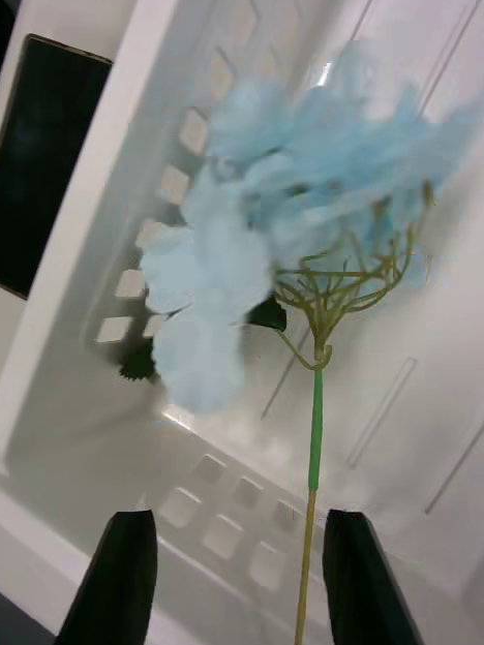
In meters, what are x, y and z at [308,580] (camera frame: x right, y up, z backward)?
(0.032, -0.125, -0.194)

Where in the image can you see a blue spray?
[295, 214]

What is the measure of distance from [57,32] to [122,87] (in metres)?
0.197

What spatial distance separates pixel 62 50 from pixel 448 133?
243 mm

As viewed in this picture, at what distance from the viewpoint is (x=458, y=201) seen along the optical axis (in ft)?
0.696

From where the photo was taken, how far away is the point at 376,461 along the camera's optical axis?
233 mm

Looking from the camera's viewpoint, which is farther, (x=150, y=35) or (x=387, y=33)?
(x=387, y=33)

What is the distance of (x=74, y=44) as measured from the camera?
0.279 m

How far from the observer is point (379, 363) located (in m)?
0.229

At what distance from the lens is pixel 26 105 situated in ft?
0.898

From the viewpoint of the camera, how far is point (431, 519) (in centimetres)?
22.7

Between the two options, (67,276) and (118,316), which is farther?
(118,316)

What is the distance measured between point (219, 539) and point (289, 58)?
0.253 meters

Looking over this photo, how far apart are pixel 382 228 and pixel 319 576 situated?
177 mm

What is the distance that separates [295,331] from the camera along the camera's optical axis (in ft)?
0.791

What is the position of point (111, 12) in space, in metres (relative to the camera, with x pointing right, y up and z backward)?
(-0.089, 0.211, -0.272)

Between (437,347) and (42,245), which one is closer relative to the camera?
(437,347)

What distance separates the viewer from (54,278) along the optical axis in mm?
163
